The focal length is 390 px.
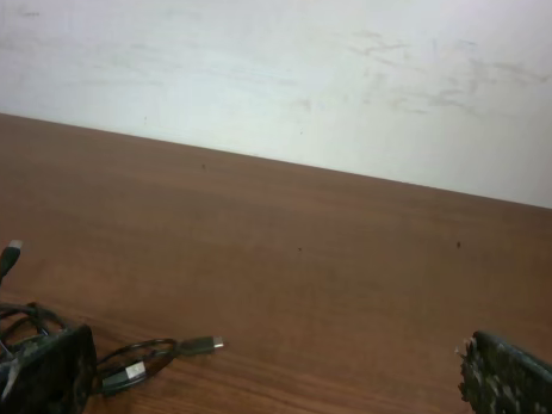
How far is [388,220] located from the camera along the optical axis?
0.501 metres

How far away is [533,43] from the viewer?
1.613 ft

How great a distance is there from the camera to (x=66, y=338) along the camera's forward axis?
8.4 centimetres

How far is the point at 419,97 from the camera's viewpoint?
551 millimetres

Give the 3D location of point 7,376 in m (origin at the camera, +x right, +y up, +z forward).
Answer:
(-0.046, -0.029, 0.067)

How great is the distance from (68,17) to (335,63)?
41.4cm

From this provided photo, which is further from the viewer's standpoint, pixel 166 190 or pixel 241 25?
pixel 241 25

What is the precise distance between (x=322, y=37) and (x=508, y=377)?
1.758ft

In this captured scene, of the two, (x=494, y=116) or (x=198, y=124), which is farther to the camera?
(x=198, y=124)

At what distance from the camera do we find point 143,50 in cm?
59.5

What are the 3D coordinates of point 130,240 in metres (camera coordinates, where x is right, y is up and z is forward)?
(-0.152, -0.035, 0.409)

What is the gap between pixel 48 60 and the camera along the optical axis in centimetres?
63.3

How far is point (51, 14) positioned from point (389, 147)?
559 mm

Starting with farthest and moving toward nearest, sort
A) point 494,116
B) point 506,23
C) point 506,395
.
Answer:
point 494,116, point 506,23, point 506,395

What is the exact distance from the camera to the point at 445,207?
0.548 meters

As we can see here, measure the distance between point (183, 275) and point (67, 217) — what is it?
0.543ft

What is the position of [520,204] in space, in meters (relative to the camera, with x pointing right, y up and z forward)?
(0.375, 0.004, 0.582)

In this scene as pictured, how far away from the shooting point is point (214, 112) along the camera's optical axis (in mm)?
623

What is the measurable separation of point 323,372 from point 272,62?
43.9 cm

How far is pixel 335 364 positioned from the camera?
0.297 m

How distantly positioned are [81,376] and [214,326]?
23.8cm

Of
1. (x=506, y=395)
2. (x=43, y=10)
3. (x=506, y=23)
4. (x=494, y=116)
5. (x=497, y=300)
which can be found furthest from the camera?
(x=43, y=10)
